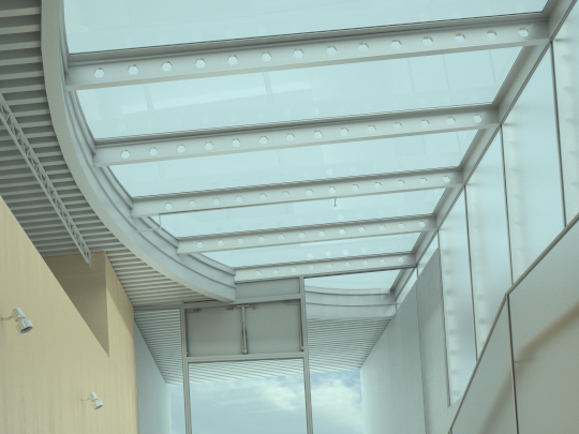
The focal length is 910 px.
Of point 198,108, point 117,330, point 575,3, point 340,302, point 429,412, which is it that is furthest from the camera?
point 340,302

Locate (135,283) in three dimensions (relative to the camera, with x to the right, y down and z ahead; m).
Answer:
(-2.30, 0.97, 14.07)

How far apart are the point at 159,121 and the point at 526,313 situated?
6.43 m

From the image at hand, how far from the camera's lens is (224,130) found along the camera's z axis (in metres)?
10.7

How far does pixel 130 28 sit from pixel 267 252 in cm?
668

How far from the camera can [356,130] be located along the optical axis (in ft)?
35.7

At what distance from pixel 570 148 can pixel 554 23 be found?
4.01 feet

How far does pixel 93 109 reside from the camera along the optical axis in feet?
32.7

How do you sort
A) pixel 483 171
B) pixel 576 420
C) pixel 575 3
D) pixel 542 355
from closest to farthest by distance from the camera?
1. pixel 576 420
2. pixel 542 355
3. pixel 575 3
4. pixel 483 171

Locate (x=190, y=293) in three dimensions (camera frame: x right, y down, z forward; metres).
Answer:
(-1.58, 1.18, 14.95)

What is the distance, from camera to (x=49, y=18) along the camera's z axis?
741 centimetres

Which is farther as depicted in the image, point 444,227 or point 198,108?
point 444,227

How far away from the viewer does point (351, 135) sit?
1084 cm

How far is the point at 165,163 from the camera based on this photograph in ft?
37.3

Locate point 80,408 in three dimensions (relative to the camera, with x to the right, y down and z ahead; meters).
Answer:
(-2.20, 1.94, 9.49)

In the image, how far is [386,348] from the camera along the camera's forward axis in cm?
1523

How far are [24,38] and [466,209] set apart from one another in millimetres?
6480

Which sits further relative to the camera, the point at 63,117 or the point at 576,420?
the point at 63,117

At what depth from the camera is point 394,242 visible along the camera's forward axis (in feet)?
50.0

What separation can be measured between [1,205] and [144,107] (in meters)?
3.14

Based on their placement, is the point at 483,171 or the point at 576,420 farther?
the point at 483,171

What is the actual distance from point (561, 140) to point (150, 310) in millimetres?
8222

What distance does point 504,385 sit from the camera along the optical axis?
5011mm
